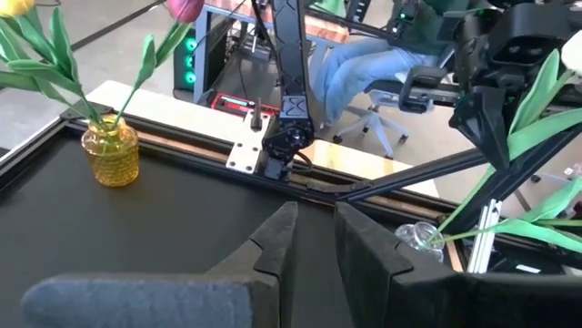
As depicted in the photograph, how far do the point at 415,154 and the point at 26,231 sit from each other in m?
2.291

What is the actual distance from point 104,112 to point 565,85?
65.8 cm

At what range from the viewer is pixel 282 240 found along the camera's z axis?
0.073 meters

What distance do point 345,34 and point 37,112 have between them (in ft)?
5.844

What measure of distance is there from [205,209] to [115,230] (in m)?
0.127

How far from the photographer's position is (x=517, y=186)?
1.504ft

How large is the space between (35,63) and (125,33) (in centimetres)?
290.3

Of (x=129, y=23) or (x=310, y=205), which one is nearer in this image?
(x=310, y=205)

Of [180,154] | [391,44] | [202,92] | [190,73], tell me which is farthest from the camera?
[190,73]

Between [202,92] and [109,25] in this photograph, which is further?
[109,25]

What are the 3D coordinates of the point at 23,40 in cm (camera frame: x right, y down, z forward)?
(-26.8, -12.5, 29.0)

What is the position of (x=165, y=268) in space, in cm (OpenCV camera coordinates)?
(-16.7, 13.3, 38.5)

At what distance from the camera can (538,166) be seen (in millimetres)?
427

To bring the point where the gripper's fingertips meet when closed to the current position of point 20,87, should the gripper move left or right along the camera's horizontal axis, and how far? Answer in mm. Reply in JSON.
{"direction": "left", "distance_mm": 280}

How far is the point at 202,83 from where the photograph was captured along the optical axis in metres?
1.642

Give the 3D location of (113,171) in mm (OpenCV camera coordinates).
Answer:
(-265, 8, 431)

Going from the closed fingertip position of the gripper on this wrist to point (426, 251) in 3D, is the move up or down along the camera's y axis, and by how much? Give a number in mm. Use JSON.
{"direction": "down", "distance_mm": 95}

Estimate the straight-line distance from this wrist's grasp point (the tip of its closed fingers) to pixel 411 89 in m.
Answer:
0.255

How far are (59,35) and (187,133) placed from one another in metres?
0.301

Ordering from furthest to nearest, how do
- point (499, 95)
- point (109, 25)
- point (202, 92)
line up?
point (109, 25), point (202, 92), point (499, 95)

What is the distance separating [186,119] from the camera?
60.2 centimetres

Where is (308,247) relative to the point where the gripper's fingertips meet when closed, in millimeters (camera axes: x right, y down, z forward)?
(15, 107, 351)

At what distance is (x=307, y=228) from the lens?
487 millimetres

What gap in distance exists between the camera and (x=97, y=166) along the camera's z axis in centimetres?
42.3

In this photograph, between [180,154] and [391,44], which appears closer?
[180,154]

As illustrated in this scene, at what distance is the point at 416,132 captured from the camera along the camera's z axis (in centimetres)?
252.2

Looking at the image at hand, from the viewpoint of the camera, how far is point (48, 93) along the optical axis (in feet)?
1.035
